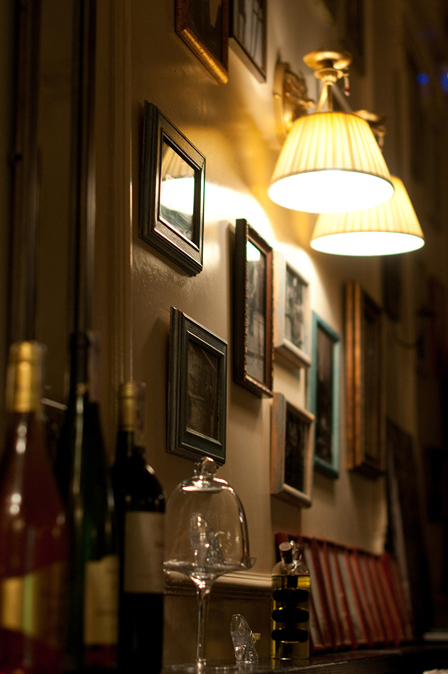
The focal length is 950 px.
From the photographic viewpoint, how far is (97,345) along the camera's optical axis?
1.34 metres

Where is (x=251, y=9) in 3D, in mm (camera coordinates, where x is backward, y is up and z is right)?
(-2964, 1019, 86)

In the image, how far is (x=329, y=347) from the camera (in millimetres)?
3855

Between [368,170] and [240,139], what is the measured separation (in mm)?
434

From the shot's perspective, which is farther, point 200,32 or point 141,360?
point 200,32

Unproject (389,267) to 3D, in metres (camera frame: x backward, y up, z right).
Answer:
(-5.36, 0.39, 0.93)

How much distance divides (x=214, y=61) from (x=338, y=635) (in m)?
1.93

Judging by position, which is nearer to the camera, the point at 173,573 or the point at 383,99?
the point at 173,573

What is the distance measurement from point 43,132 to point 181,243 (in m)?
0.57

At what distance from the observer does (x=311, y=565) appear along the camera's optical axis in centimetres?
317

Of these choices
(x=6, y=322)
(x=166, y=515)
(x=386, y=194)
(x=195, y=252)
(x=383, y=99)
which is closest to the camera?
(x=6, y=322)

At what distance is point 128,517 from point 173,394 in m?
0.68

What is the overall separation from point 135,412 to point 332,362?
97.8 inches

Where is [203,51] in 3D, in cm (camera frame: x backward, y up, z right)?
(-245, 73, -5)

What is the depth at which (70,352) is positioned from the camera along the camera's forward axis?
1357 mm

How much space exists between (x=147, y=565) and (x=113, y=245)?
0.70 m

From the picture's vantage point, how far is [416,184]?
6498mm

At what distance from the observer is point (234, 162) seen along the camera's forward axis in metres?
2.76

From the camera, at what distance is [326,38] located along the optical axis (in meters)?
4.14

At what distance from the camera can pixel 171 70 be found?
2.28 m

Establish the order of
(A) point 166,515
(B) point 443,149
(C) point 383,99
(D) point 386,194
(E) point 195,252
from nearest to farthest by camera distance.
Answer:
(A) point 166,515 → (E) point 195,252 → (D) point 386,194 → (C) point 383,99 → (B) point 443,149

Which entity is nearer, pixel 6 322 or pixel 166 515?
pixel 6 322

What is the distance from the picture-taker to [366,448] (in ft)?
13.7
